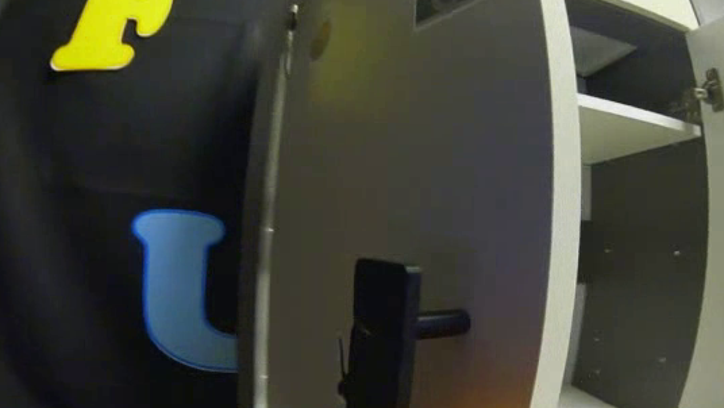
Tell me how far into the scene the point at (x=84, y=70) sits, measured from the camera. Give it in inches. 21 inches
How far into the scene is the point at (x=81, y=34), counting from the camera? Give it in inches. 21 inches
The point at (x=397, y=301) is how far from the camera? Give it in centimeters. 10 centimeters
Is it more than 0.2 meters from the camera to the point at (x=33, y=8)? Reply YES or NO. YES
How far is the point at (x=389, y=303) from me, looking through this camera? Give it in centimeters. 11 centimeters
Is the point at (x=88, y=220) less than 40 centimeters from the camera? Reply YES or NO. NO
